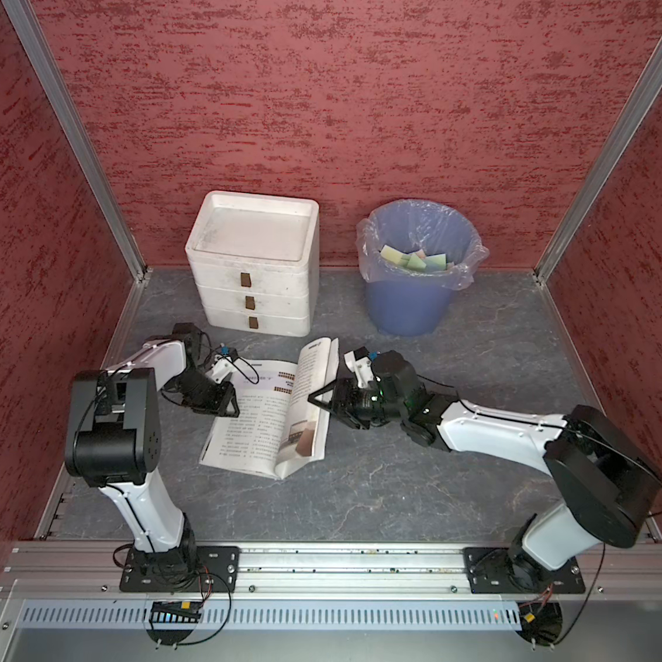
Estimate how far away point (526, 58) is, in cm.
82.6
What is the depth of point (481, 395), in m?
0.988
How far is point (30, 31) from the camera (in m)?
0.776
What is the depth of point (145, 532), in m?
0.596
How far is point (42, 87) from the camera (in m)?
0.845
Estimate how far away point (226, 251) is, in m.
0.934
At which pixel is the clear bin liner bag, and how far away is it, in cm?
(400, 226), 100.6 cm
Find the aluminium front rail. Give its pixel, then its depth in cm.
(266, 572), 76.8 cm
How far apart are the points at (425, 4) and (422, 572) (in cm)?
102.1
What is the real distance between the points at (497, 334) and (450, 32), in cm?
69.2
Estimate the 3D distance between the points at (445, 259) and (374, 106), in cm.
39.3
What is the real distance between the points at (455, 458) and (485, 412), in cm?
34.2
